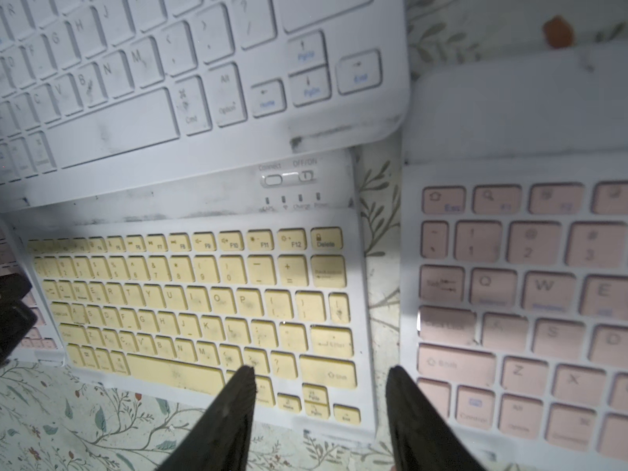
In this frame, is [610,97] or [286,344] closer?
[610,97]

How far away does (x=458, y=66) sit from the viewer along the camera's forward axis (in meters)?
0.08

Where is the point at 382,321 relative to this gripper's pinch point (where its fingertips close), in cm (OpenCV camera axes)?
(2.7, -1.3, 2.3)

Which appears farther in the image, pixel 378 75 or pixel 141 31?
pixel 141 31

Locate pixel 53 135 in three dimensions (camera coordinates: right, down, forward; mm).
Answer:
(-132, -48, 139)

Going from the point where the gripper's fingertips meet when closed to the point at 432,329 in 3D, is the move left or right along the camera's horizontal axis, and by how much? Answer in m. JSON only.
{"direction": "right", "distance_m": 0.046}

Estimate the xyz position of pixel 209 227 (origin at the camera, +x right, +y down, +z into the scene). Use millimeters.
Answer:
(-54, -4, 139)

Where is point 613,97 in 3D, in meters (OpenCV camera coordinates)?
(0.086, -0.037, 0.072)

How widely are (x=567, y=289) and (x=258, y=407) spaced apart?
158mm

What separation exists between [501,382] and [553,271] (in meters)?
0.05

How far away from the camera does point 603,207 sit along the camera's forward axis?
0.08 m

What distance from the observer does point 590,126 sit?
0.07 m

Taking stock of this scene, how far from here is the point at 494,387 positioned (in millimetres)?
106

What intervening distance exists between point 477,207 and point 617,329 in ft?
0.20

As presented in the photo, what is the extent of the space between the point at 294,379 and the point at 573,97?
157 mm

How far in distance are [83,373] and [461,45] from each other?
31.7cm

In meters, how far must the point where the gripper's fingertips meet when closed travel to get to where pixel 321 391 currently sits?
0.05

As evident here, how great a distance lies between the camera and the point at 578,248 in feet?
0.27

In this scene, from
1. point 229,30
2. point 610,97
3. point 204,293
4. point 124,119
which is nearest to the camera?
point 610,97

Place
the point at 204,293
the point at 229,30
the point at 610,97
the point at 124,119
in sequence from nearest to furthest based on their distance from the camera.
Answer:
the point at 610,97 < the point at 229,30 < the point at 124,119 < the point at 204,293

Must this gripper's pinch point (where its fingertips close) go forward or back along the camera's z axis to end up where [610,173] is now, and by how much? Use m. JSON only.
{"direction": "back", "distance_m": 0.020}

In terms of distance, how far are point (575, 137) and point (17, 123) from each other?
0.25 m

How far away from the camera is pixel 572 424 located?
0.10 metres

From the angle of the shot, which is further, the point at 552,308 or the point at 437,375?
the point at 437,375

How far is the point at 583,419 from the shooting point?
97 mm

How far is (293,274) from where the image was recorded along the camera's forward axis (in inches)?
4.99

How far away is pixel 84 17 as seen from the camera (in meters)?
0.11
